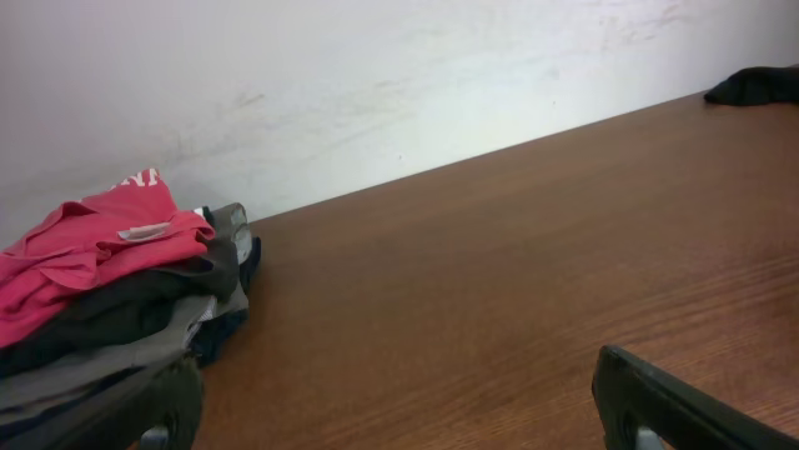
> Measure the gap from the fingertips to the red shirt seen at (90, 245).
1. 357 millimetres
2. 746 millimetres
1
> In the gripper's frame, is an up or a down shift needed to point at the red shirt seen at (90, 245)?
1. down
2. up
1
